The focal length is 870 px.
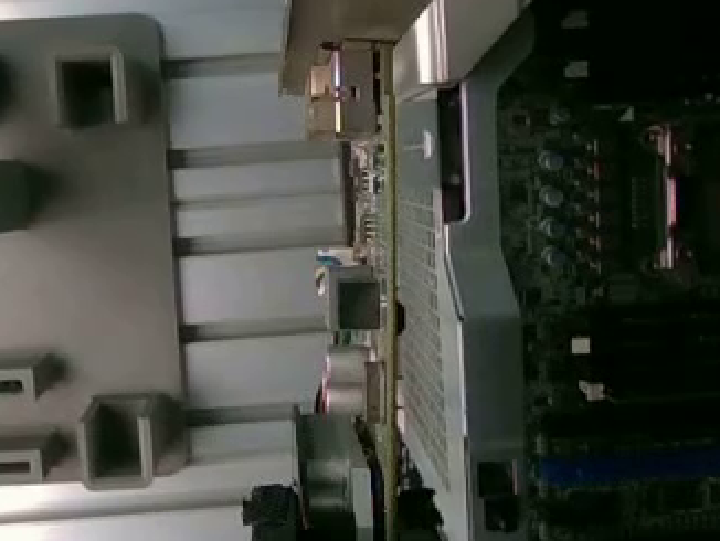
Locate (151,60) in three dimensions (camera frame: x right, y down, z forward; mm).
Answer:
(-91, -92, 373)

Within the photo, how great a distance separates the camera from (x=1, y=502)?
1.292ft

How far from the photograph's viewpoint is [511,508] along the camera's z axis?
239 mm

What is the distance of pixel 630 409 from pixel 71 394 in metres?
0.250

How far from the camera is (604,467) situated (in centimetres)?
39.8

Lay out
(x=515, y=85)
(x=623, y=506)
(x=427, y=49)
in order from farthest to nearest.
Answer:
(x=623, y=506)
(x=515, y=85)
(x=427, y=49)

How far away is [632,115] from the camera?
1.252 feet

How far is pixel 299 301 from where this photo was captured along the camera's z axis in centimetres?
39.5

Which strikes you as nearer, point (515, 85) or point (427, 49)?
point (427, 49)

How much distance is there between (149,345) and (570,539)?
0.211 metres

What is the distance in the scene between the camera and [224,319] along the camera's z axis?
1.290 feet

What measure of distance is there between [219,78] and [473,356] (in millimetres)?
204

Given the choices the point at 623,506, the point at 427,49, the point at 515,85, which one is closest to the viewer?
the point at 427,49

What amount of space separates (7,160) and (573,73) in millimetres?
245

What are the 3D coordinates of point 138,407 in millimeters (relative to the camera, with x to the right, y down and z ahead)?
(-98, 60, 376)

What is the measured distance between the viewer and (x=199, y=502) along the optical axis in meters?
0.401

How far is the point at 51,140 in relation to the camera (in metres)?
0.373

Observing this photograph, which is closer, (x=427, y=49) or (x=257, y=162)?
(x=427, y=49)

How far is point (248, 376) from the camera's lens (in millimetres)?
397

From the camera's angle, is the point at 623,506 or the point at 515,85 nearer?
the point at 515,85

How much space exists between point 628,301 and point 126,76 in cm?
23.4

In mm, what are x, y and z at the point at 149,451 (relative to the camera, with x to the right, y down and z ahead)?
(-87, 75, 354)

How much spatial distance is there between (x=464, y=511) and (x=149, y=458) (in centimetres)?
16.2
